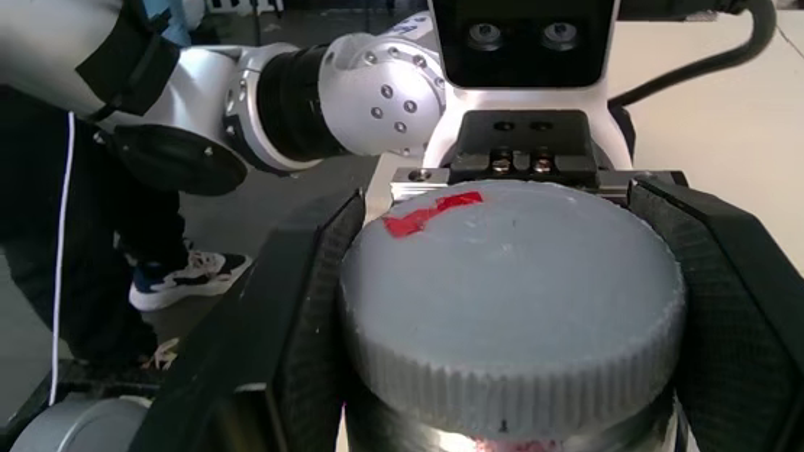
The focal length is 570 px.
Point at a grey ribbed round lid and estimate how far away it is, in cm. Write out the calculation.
Pixel: (513, 309)
Opposite edges: (344, 309), (684, 309)
Size in pixels = 684 - 344 = 340 px
Physical size: about 4.3 cm
Depth = focal length * physical size / size in pixels = 570 * 4.3 / 340 = 7.2 cm
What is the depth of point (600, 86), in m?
0.148
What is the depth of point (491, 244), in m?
0.080
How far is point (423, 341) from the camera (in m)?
0.067
